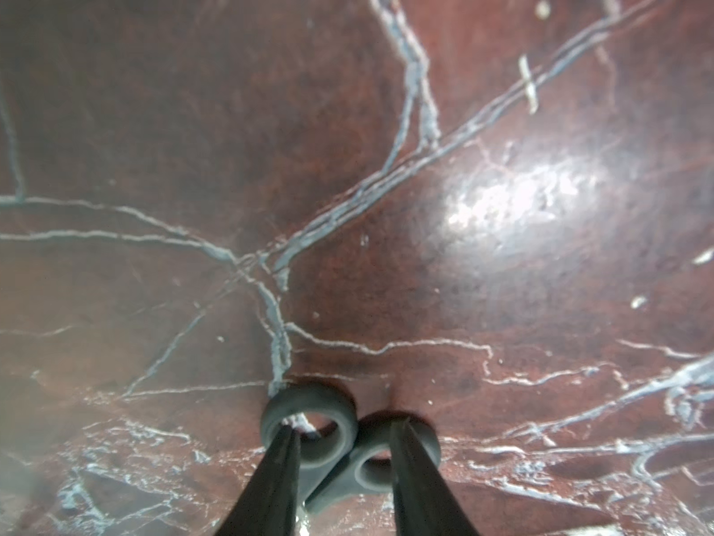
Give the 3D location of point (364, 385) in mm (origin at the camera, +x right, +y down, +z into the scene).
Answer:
(2, 35, 97)

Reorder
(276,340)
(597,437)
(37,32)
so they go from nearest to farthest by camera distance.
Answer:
(37,32) → (276,340) → (597,437)

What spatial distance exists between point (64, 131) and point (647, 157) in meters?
0.118

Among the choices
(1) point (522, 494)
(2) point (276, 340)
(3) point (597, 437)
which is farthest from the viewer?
(1) point (522, 494)

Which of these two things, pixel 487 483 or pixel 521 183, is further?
pixel 487 483

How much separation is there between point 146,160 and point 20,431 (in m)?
0.131

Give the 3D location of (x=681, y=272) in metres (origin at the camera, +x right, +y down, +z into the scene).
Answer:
(0.077, 0.001, 0.075)

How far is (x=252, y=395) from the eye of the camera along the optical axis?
0.328ft

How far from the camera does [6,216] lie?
67mm

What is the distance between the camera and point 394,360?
0.298 ft

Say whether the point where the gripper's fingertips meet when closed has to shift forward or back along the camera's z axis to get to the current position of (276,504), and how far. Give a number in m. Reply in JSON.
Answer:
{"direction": "back", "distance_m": 0.029}

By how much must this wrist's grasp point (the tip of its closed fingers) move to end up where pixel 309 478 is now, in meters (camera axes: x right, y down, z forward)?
(-0.014, 0.025, 0.017)

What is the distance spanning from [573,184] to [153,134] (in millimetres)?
87

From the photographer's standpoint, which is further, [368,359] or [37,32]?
[368,359]

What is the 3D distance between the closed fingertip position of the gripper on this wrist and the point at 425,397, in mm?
29

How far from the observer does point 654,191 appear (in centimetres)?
6.5

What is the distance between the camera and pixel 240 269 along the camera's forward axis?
0.075 metres

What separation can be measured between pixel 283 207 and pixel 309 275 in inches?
0.70

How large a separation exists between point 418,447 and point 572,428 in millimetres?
64

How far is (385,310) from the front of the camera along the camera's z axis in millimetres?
81

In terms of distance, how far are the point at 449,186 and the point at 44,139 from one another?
3.35 inches

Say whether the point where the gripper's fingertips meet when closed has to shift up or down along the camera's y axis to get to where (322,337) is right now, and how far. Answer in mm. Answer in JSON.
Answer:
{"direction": "up", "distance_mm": 31}

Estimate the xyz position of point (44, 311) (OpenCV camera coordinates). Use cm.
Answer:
(-9.0, 1.2, 8.2)

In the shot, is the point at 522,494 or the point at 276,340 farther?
the point at 522,494

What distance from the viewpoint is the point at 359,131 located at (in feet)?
0.193

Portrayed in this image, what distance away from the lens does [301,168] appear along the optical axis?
0.204 ft

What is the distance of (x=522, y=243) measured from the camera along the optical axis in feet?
0.234
